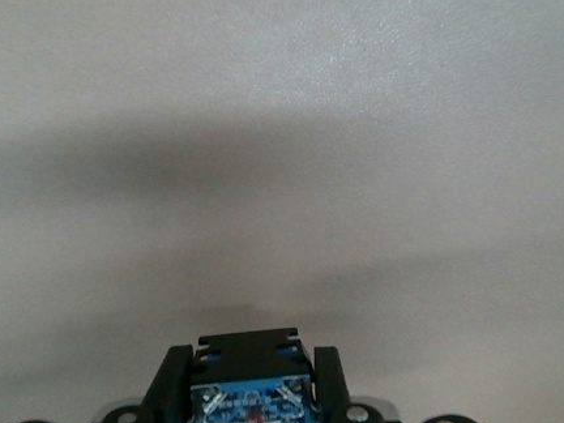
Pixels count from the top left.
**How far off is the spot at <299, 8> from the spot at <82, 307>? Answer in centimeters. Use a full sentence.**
Taking depth into account, the spot at <82, 307> and the spot at <299, 8> are 13.9 cm apart.

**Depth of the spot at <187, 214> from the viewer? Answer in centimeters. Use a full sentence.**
The distance from the camera to the spot at <187, 214> is 19.1 cm.

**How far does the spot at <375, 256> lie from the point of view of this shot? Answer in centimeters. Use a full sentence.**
From where the picture was taken, the spot at <375, 256> is about 19.8 cm away.

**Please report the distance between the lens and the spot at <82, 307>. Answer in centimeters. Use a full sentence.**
The spot at <82, 307> has a depth from the camera of 19.7 cm.

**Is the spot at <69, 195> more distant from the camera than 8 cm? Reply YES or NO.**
YES

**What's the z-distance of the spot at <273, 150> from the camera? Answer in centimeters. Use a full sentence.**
The distance from the camera to the spot at <273, 150> is 18.8 cm.

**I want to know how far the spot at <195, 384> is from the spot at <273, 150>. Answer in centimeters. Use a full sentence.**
The 3D distance between the spot at <195, 384> and the spot at <273, 150> comes to 8.7 cm.

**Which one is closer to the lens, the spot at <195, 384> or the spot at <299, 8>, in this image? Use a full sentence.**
Between the spot at <195, 384> and the spot at <299, 8>, the lens is nearest to the spot at <195, 384>.

